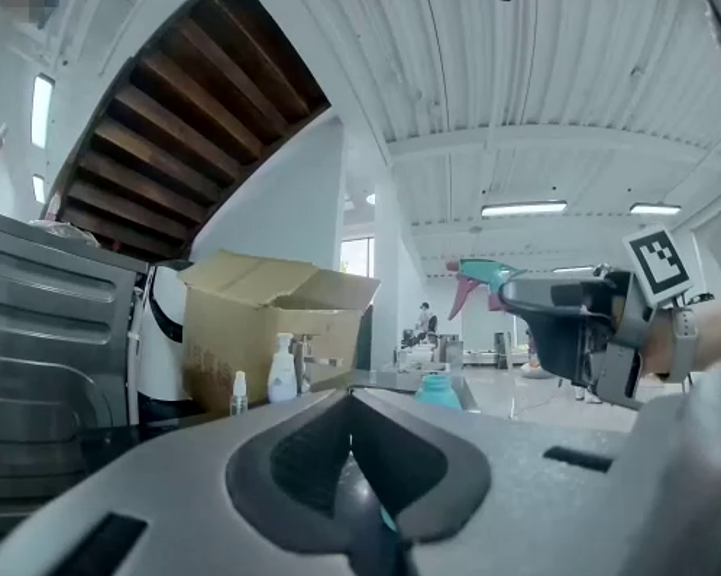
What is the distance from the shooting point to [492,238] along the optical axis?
365.3 centimetres

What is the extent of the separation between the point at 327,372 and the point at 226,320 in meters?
0.40

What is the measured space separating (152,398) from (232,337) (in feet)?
2.91

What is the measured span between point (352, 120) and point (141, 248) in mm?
2141

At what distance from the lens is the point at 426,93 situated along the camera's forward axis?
4.605ft

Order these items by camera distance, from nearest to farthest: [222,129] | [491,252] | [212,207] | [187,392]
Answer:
[187,392] < [222,129] < [212,207] < [491,252]

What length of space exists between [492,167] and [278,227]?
243.1 centimetres

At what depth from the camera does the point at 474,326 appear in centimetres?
557.7

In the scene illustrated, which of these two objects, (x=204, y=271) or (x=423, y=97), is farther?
(x=423, y=97)

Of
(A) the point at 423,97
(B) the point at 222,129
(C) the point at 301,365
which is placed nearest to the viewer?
(C) the point at 301,365

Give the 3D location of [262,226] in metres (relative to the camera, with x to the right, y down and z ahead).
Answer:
(-0.759, -0.483, 1.570)

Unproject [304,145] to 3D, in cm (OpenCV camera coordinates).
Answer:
(-45.6, -121.0, 161.1)

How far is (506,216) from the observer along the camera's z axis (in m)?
3.06

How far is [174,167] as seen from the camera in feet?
3.86

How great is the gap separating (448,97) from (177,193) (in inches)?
94.65

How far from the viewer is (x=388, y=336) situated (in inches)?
73.42

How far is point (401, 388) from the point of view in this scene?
2.243 feet

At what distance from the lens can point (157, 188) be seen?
3.999ft

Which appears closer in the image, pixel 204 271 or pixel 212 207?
pixel 204 271

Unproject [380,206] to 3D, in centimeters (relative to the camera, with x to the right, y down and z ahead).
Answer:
(20.6, -83.8, 215.6)

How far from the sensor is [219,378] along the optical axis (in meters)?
0.56

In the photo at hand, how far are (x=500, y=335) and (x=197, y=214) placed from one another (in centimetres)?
660.3

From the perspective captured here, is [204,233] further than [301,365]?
Yes
